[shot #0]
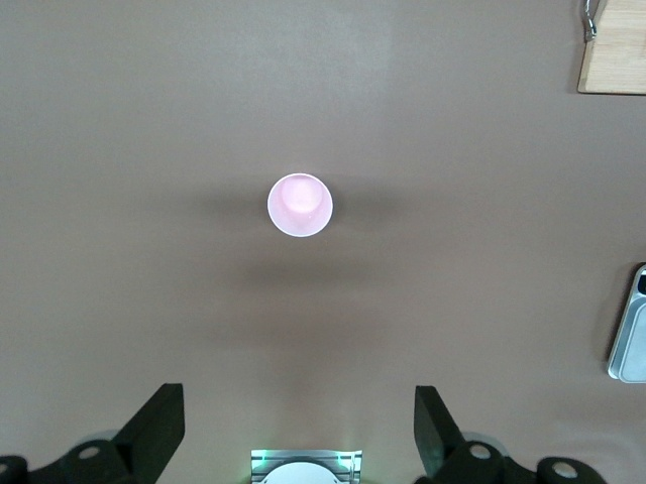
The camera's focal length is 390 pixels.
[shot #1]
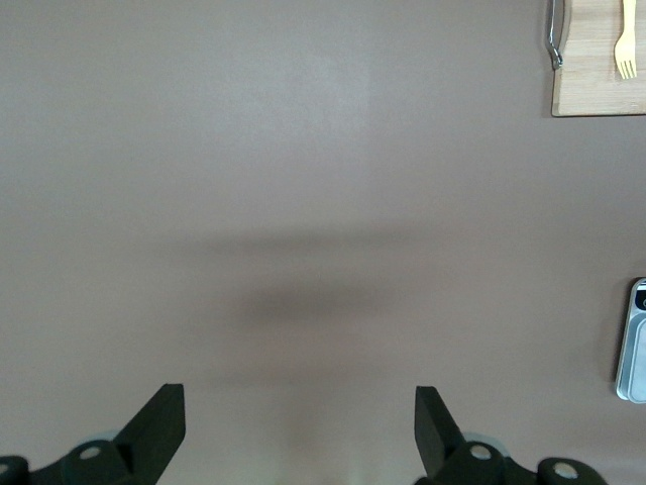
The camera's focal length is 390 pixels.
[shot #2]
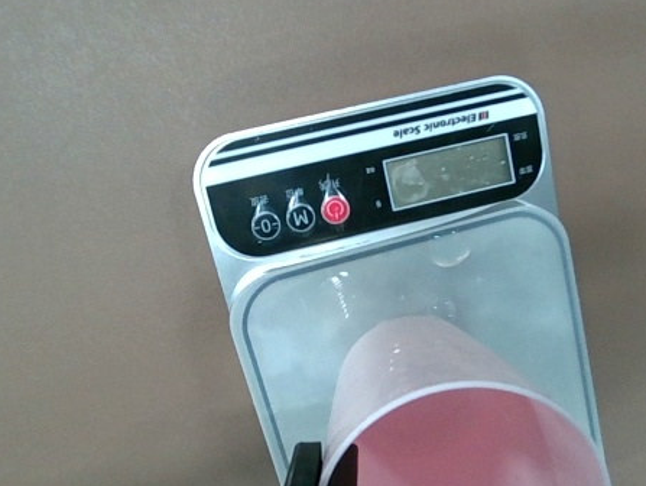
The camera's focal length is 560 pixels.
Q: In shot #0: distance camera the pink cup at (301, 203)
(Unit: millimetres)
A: 528 mm.
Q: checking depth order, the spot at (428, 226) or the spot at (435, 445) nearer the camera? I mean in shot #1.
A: The spot at (435, 445).
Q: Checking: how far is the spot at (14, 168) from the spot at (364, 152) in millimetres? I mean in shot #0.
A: 463 mm.
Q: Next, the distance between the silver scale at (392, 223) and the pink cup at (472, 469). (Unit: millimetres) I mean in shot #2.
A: 97 mm.
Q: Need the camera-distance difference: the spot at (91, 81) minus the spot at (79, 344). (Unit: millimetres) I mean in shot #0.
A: -123 mm.
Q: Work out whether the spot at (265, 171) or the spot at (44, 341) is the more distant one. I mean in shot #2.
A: The spot at (44, 341).
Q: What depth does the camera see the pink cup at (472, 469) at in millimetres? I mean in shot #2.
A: 204 mm.
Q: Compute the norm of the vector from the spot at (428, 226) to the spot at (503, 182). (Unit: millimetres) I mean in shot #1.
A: 121 mm.
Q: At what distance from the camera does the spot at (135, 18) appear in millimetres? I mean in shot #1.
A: 473 mm.
